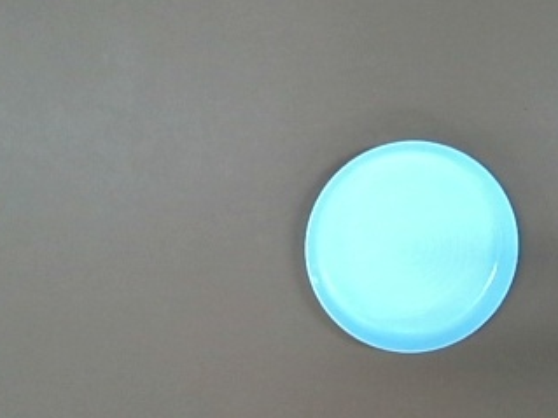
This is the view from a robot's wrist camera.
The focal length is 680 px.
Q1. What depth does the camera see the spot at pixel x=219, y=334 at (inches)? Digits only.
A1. 24.5

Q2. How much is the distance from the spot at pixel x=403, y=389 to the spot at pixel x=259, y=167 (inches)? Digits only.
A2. 9.5

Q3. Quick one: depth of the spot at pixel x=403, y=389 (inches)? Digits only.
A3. 24.0

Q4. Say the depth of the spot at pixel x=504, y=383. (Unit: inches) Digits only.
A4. 23.7

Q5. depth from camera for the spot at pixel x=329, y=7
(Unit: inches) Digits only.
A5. 23.8

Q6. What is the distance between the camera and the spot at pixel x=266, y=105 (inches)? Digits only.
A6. 24.1

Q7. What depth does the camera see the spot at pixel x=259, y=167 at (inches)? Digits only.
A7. 24.2

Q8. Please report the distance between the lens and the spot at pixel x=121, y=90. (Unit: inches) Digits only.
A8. 24.4

